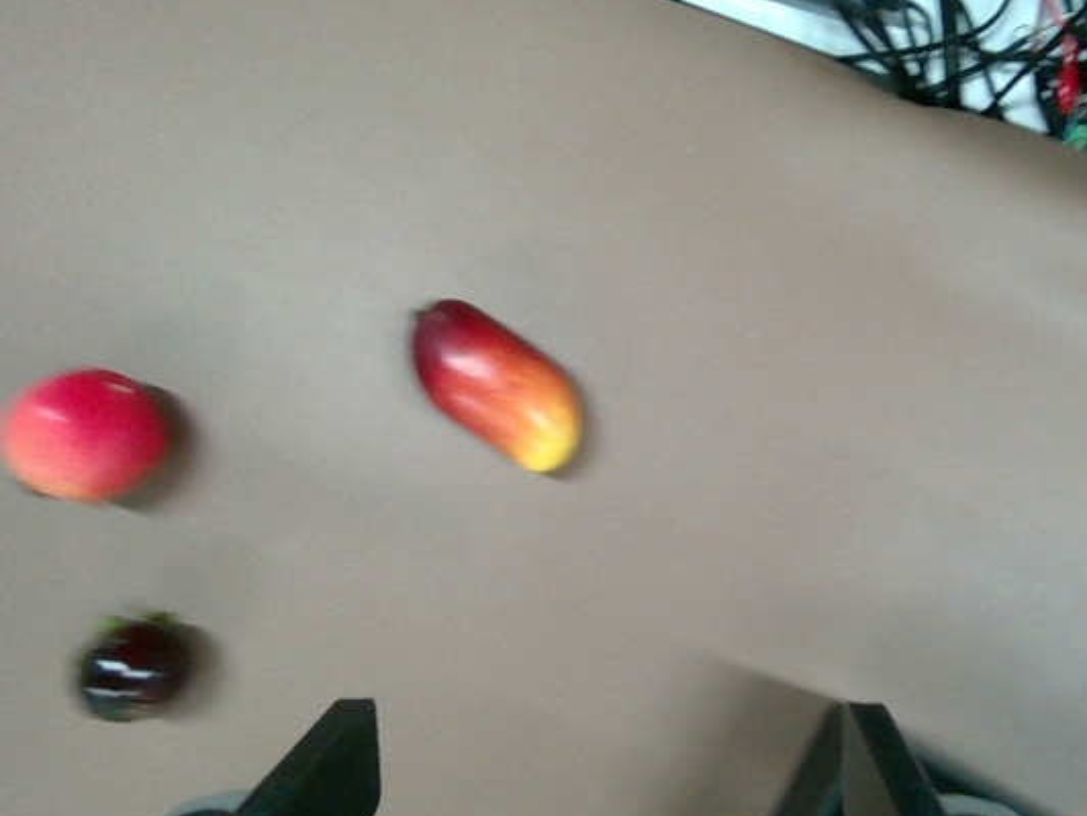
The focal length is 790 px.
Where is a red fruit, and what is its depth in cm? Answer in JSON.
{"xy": [84, 434], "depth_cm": 44.9}
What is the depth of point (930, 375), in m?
0.50
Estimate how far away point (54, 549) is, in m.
0.51
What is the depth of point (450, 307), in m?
0.47
